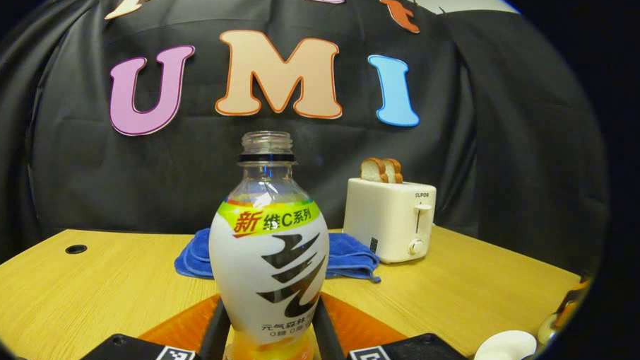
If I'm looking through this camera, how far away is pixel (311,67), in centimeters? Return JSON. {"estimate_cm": 58.8}
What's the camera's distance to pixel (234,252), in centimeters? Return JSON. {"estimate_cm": 8.0}
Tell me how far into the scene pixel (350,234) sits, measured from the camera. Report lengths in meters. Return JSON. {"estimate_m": 0.510}
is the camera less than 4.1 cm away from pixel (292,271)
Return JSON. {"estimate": false}
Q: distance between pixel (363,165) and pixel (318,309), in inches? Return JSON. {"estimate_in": 17.2}
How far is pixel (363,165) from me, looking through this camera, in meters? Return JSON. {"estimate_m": 0.517}
